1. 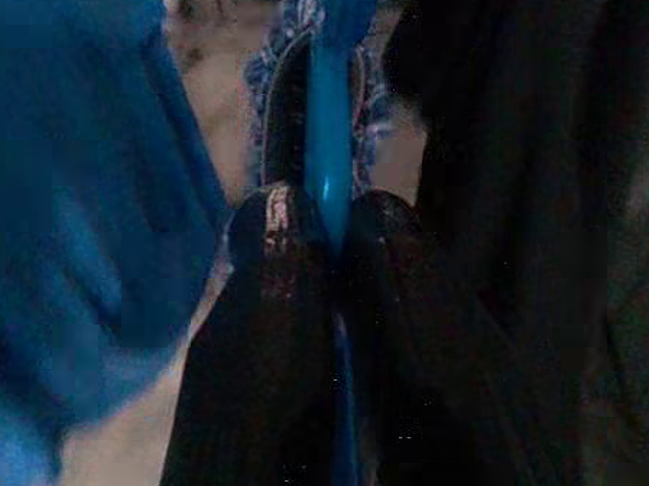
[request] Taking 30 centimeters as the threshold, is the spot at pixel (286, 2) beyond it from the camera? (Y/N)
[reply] N
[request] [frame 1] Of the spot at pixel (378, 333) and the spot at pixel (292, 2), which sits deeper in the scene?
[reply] The spot at pixel (292, 2)
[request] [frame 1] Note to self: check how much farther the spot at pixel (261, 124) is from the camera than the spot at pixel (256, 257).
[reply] Approx. 6.7 centimeters
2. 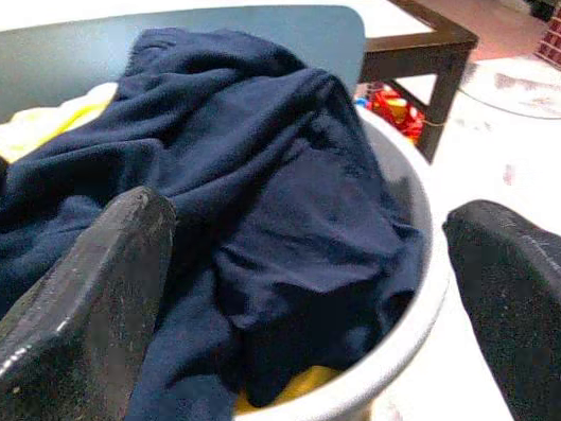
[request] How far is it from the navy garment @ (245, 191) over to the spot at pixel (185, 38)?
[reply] Approx. 11.3 centimeters
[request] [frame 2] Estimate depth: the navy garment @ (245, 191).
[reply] Approx. 21.1 centimeters
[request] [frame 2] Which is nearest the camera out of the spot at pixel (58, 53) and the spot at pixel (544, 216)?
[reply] The spot at pixel (58, 53)
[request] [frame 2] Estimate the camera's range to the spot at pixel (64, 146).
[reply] Approx. 18.9 centimeters
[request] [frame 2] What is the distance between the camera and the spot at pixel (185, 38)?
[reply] Approx. 25.8 centimeters
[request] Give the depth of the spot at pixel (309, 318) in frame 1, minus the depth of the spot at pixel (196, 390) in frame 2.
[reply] -11.1 centimeters
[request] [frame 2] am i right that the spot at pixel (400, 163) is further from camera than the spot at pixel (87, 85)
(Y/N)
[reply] N
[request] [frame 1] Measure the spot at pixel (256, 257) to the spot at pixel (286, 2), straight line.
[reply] Approx. 8.3 centimeters
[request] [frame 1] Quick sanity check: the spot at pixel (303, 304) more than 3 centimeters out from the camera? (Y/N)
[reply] Y
